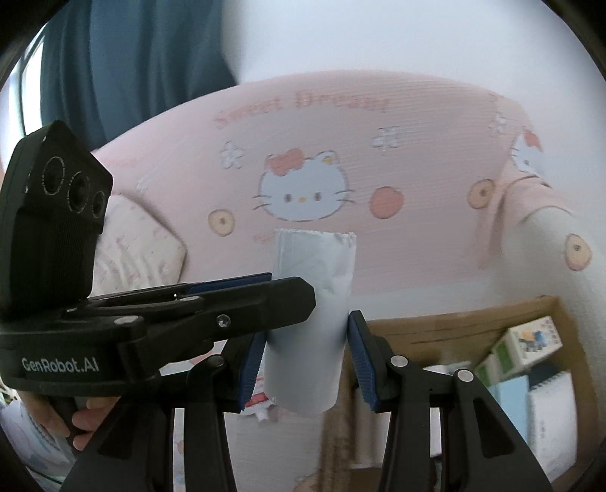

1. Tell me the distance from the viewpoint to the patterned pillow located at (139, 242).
18.3 inches
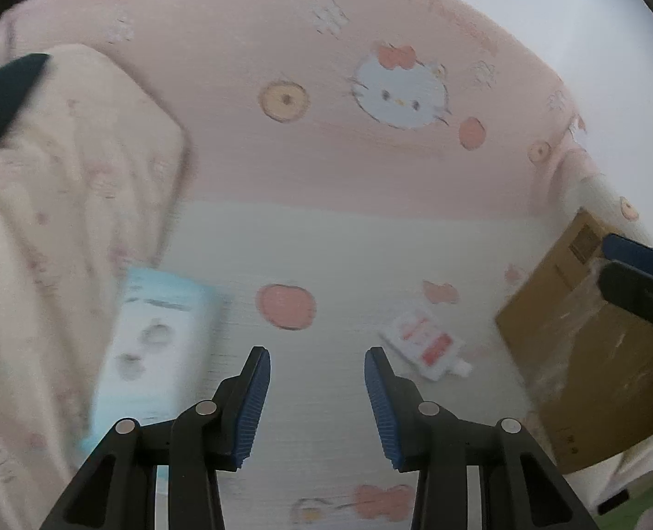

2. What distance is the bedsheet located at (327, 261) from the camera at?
12.5 inches
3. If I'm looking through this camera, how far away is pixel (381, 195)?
16.7 inches
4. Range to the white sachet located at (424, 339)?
10.8 inches
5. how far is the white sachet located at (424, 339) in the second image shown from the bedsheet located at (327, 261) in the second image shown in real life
5.4 inches
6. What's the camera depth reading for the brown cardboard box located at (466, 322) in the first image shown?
7.1 inches
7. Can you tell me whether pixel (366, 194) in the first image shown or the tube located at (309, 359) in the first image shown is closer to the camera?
the tube located at (309, 359) in the first image shown
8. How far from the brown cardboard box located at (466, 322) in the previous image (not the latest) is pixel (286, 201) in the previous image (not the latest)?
15.8 inches
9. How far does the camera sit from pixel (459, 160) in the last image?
17.9 inches
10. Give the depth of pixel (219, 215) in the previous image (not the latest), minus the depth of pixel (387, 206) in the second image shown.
4.8 inches
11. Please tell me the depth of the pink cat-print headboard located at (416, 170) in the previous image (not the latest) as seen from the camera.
14.7 inches
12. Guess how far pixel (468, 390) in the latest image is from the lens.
9.5 inches
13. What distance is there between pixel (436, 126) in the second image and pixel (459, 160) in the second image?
3.1 inches
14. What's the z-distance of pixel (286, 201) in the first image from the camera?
18.9 inches
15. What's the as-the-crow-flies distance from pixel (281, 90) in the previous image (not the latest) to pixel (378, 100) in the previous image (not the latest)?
7.3 inches
